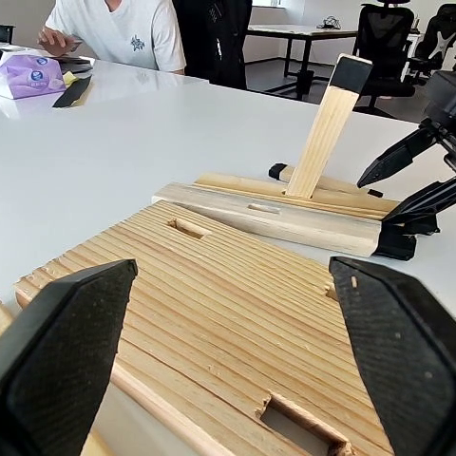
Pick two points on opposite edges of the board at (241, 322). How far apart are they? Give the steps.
True size ≈ 14.1 cm
Edge pixels: (161, 420), (297, 255)
Size in the image = √((297 - 161)² + (420 - 255)²) = 214 px
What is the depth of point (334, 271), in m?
0.094
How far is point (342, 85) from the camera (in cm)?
24.6
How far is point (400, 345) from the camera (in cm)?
6.2
